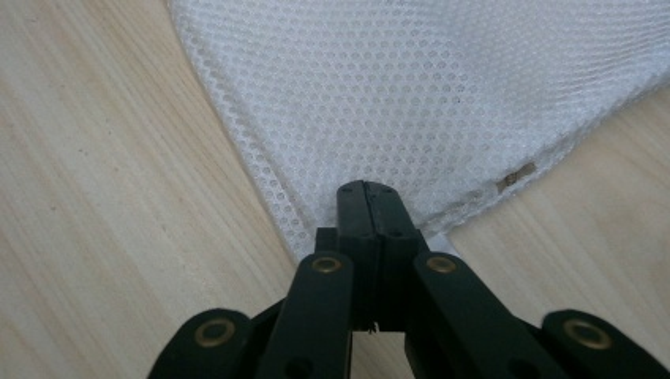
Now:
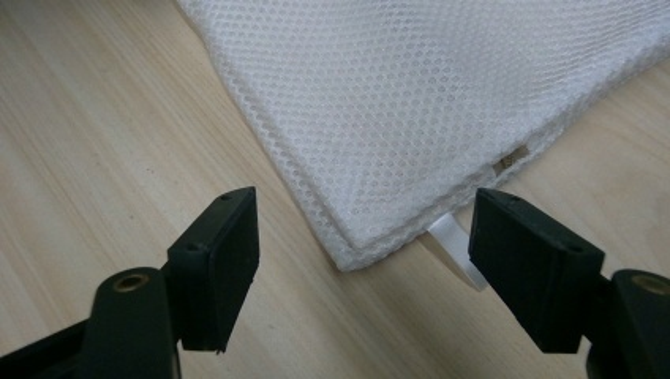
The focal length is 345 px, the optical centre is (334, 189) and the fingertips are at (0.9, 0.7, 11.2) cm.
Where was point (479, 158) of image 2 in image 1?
[482, 173]
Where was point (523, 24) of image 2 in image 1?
[539, 24]
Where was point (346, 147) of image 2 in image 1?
[332, 147]
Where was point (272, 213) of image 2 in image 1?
[234, 217]
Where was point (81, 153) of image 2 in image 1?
out of view
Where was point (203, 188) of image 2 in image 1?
[149, 180]
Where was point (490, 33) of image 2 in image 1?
[503, 30]
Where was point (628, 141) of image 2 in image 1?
[636, 165]
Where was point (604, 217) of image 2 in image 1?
[608, 247]
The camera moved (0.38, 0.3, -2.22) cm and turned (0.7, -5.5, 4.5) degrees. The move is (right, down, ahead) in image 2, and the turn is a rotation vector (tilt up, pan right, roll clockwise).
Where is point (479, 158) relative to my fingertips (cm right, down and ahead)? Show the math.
Match in image 1: (482, 173)
Lens distortion: small
Corrected for the turn = (482, 173) rotated by (-0.7, 5.5, -4.5) degrees = (521, 163)
Disparity in x = 521 - 479 = 42 px
Pixels from centre = 521 - 334 = 187 px
Depth = (focal length · move right - pixels from centre · move ahead) / disparity = (345 · 0.38 - 187 · (-2.22)) / 42 = (131.1 - (-415.14)) / 42 = 546.24 / 42 = 13.0 cm
Right of the camera = (x - centre x) · depth / focal length = (479 - 334) · 13.0 / 345 = 5.5 cm
Down from the camera = (y - centre y) · depth / focal length = (158 - 189) · 13.0 / 345 = -1.2 cm
Offset = (right, down, depth) - fingertips = (5.5, -1.2, 13.0) - (0.9, 0.7, 11.2) = (4.6, -1.9, 1.8) cm
Is that point where the fingertips would close? no
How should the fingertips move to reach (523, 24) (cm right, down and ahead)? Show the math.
Match in image 1: (539, 24)
Lens distortion: small
Corrected for the turn = (539, 24) rotated by (-0.7, 5.5, -4.5) degrees = (570, 1)
Disparity in x = 570 - 523 = 47 px
Pixels from centre = 570 - 334 = 236 px
Depth = (focal length · move right - pixels from centre · move ahead) / disparity = (345 · 0.38 - 236 · (-2.22)) / 47 = (131.1 - (-523.92)) / 47 = 655.02 / 47 = 13.9 cm
Right of the camera = (x - centre x) · depth / focal length = (523 - 334) · 13.9 / 345 = 7.6 cm
Down from the camera = (y - centre y) · depth / focal length = (24 - 189) · 13.9 / 345 = -6.6 cm
Offset = (right, down, depth) - fingertips = (7.6, -6.6, 13.9) - (0.9, 0.7, 11.2) = (6.7, -7.3, 2.7) cm
Is that point where the fingertips would close? no
